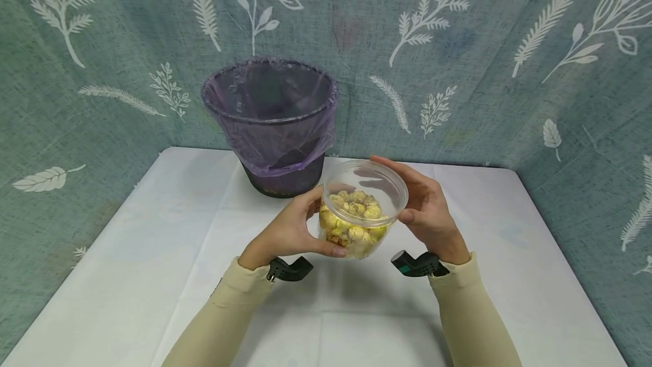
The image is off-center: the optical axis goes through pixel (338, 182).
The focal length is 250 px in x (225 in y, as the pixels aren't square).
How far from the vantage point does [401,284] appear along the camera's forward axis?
1.603 feet

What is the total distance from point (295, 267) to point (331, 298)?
0.156 metres

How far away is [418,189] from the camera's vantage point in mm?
320

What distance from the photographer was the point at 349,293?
1.517 ft

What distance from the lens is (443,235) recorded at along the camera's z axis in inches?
12.26

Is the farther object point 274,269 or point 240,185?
point 240,185

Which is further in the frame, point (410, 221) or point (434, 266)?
point (434, 266)

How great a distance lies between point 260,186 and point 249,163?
11.7 cm

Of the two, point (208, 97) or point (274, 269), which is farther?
point (208, 97)

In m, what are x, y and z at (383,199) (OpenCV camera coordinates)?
(0.067, 0.029, 0.367)

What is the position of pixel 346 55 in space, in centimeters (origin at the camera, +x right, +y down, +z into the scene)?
(1.8, -29.9, 52.4)

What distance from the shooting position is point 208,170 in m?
0.640

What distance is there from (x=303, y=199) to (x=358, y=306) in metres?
0.268

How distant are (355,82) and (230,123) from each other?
0.312 meters

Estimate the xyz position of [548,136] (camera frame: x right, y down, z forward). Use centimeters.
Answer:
(51.0, -12.3, 59.6)

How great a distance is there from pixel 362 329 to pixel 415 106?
0.538 m

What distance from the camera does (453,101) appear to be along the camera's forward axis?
581 mm

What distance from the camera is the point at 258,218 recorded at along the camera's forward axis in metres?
0.556

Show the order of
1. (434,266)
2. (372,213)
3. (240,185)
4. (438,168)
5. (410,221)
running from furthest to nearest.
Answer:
1. (438,168)
2. (240,185)
3. (434,266)
4. (372,213)
5. (410,221)

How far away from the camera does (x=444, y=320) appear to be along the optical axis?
35.5 cm

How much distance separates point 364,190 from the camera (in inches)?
14.42

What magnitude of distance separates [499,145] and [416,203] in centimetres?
49.2

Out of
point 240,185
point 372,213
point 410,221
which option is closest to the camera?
point 410,221
